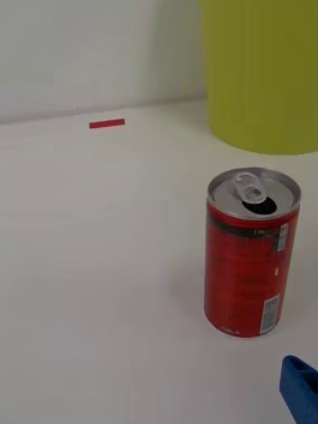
Question: Now find how far the can at (x=253, y=254) is from the spot at pixel (x=291, y=96). In cm, please.
Answer: 25.5 cm

Question: Estimate the depth separation of the spot at pixel (x=117, y=54) relative to the spot at pixel (x=291, y=96). In cm, please.
Answer: 12.3 cm

Question: camera to the can at (x=253, y=254) distance pls
In cm, please.
Answer: 27.2 cm

Question: Give an estimate of the distance between the spot at pixel (x=234, y=388) and the spot at pixel (x=36, y=126). In cm, please.
Answer: 44.7 cm

Question: In terms of distance from the camera, does the spot at pixel (x=36, y=126) exceed the spot at pixel (x=234, y=388)?
Answer: Yes

Question: Find the depth of the spot at pixel (x=1, y=44). In cm, please.
Answer: 57.0 cm

Question: is the spot at pixel (x=88, y=15) closer than 100 cm to the camera
Answer: Yes

Question: Report the depth value at the spot at pixel (x=196, y=320). In cm, please.
Answer: 32.5 cm

